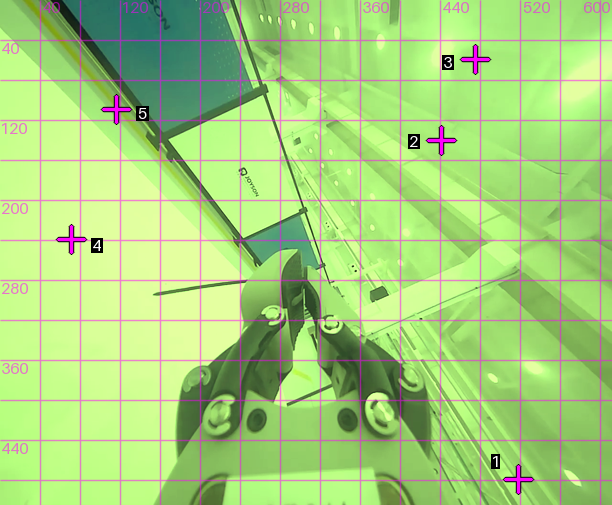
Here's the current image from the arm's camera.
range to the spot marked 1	3.34 m
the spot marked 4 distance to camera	0.21 m
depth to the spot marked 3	2.96 m
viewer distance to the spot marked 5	1.46 m
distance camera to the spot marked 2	3.88 m
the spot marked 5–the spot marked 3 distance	4.48 m
